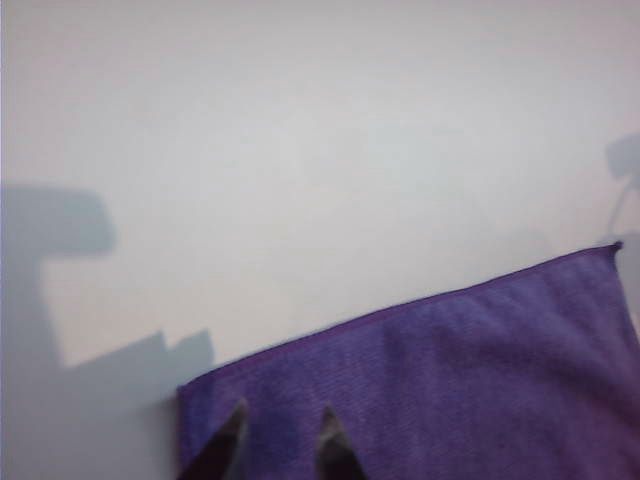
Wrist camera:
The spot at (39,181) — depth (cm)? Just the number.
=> 17
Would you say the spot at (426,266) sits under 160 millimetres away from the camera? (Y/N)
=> N
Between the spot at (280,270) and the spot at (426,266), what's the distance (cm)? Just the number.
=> 8
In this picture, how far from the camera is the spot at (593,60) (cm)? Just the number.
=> 36
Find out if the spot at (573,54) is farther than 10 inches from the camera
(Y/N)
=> Y
